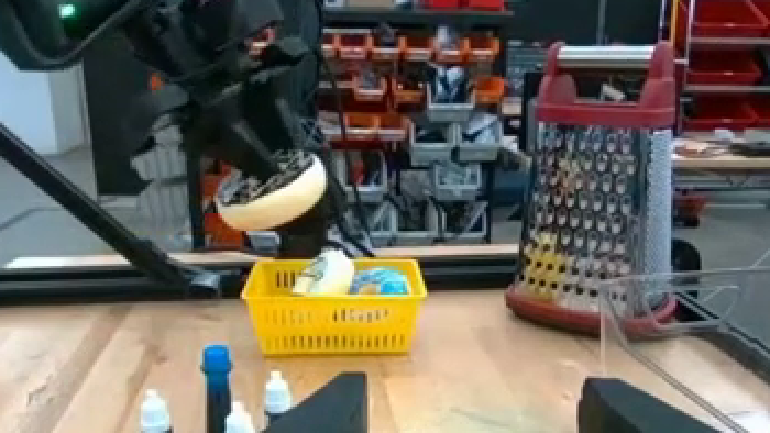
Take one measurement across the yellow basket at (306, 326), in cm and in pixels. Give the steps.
Actual size: about 14.2 cm
Edges: (247, 307), (419, 307)
Size in pixels = 419 - 247 = 172 px
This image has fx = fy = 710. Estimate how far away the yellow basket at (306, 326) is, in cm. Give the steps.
Distance from the camera = focal length * actual size / size in pixels = 710 * 14.2 / 172 = 58.6 cm
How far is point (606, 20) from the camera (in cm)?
402.3
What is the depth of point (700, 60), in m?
3.331
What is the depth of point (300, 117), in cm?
56.9
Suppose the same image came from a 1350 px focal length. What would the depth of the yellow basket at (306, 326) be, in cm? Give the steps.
Distance from the camera = focal length * actual size / size in pixels = 1350 * 14.2 / 172 = 111.5 cm
